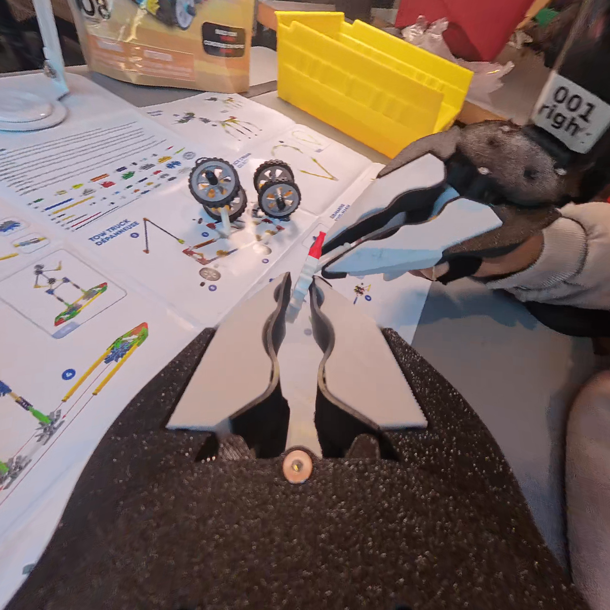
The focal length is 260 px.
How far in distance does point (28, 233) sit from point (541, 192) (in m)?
0.361

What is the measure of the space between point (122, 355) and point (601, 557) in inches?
12.52

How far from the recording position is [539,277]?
233mm

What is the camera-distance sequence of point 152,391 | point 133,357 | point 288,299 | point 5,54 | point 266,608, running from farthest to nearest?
point 5,54, point 133,357, point 288,299, point 152,391, point 266,608

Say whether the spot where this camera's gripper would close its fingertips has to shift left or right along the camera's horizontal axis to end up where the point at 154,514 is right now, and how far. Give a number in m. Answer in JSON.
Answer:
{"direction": "left", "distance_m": 0.027}

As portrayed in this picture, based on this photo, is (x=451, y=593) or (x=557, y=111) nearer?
(x=451, y=593)

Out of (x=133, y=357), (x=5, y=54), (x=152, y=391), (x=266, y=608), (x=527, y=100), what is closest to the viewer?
(x=266, y=608)

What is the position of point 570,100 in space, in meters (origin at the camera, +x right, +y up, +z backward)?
(0.141, 0.109, -0.136)

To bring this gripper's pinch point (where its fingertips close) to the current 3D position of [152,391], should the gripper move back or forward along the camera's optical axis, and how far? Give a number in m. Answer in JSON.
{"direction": "back", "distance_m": 0.081}

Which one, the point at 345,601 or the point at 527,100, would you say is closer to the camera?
the point at 345,601

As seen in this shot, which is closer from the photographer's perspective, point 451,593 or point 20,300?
point 451,593

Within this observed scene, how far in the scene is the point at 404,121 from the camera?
0.377 metres

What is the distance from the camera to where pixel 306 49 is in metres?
0.386

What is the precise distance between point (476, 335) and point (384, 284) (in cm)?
10.2

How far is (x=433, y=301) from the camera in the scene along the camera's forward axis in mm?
266

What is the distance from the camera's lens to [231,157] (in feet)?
1.073

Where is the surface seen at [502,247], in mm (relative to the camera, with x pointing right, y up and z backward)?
(107, 31, -139)

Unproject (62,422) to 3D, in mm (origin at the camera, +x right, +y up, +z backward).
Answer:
(-138, -67, -146)

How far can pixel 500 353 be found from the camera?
247mm

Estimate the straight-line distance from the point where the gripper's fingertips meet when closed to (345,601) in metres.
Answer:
0.129

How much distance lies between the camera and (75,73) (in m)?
0.359

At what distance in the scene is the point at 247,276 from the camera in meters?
0.233

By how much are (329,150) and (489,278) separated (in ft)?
0.948

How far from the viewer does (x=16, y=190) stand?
0.225 m

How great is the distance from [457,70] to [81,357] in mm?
673

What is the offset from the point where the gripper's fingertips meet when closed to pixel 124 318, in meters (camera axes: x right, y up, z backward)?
(-0.132, -0.024, -0.034)

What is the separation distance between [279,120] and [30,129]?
306 millimetres
